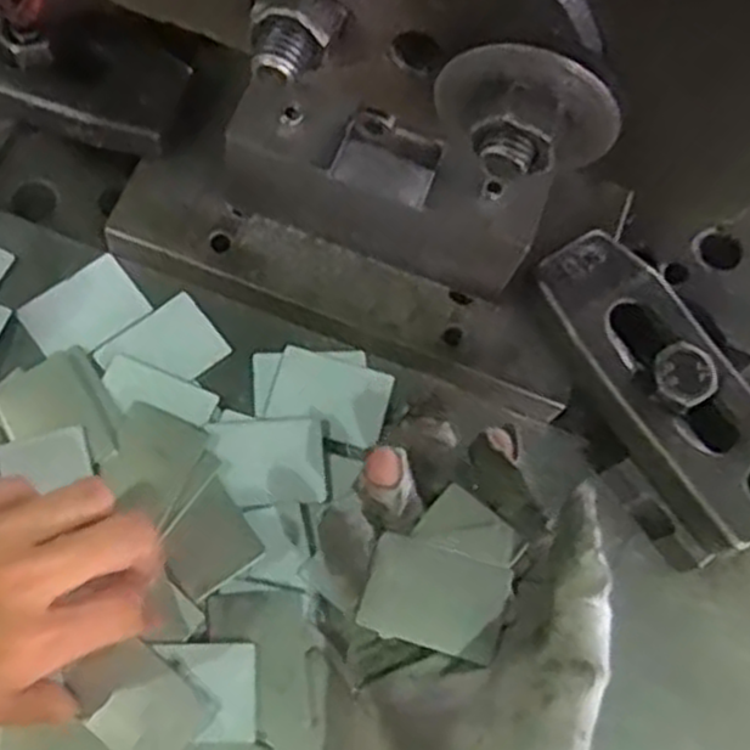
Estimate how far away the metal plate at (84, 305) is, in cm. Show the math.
Opposite edges: (35, 342), (130, 277)
Physical size ≈ 4.9 cm
Size in pixels = √((130 − 35)² + (342 − 277)²) = 115 px
Focal length ≈ 920 px
Distance from the camera = focal length × physical size / size in pixels = 920 × 4.9 / 115 = 39.2 cm
